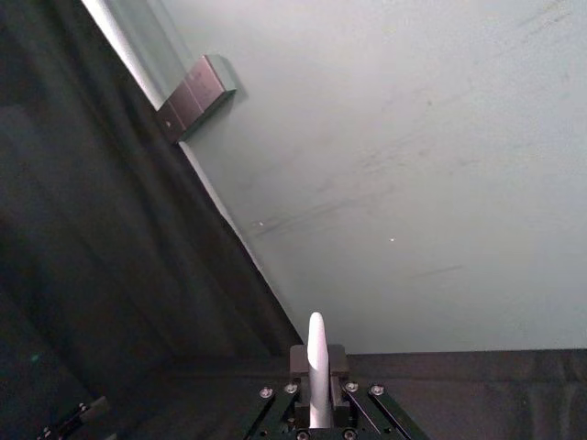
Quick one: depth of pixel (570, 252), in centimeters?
About 57.3 cm from the camera.

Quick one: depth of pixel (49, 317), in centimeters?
About 81.3 cm from the camera.

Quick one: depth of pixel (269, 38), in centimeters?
About 70.7 cm from the camera.

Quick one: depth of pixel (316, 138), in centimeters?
About 74.4 cm from the camera.

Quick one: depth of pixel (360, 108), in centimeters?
About 66.5 cm from the camera.

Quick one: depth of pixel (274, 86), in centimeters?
About 74.7 cm from the camera.

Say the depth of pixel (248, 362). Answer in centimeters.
Estimated at 65.0 cm.

